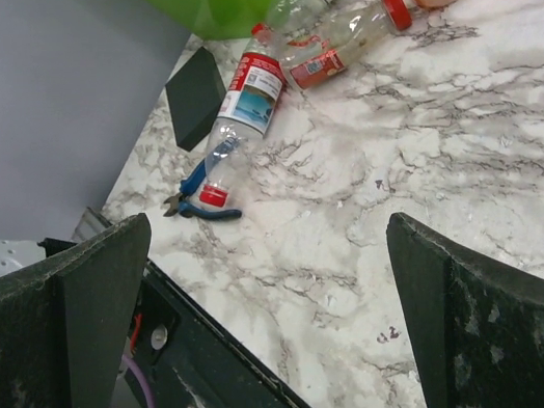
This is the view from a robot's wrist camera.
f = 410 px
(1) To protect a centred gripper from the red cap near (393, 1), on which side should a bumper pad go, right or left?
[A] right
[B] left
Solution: A
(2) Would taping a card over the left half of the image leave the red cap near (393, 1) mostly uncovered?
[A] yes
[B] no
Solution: A
